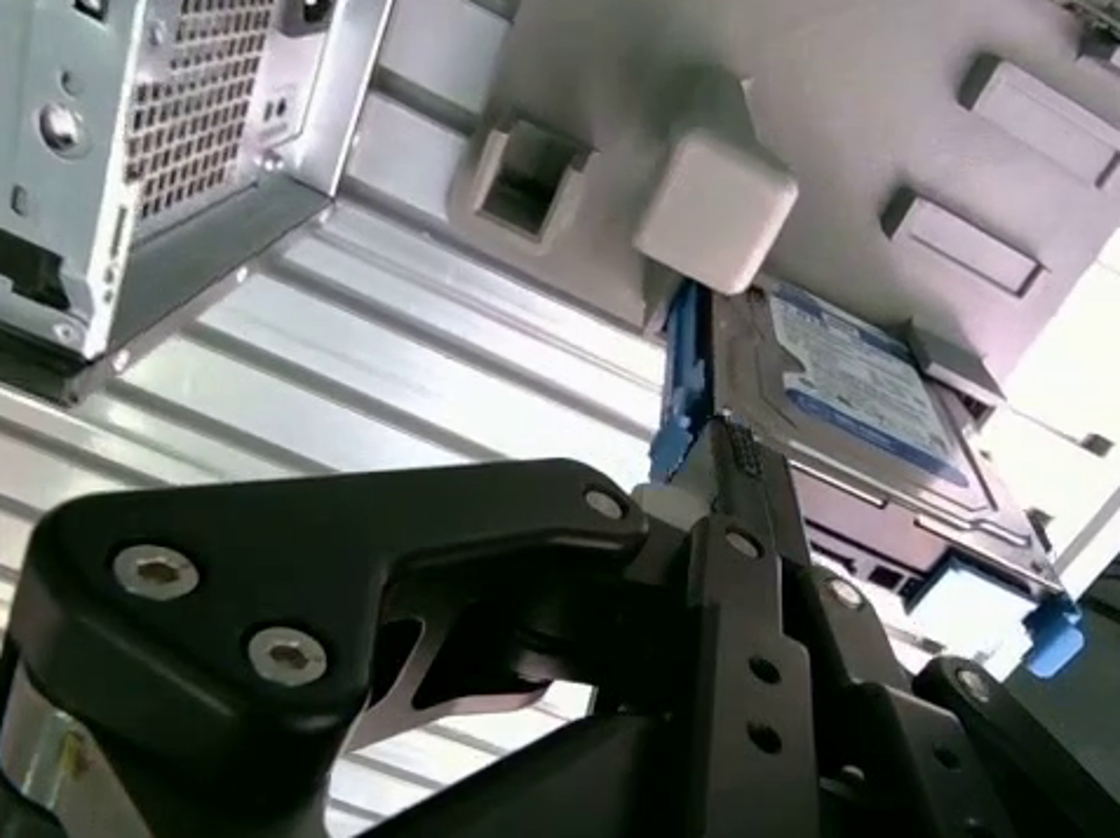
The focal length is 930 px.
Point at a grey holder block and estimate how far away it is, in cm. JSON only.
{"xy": [1010, 99], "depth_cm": 29.7}
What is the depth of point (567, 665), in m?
0.111
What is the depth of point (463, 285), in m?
0.352
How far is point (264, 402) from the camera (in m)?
0.380
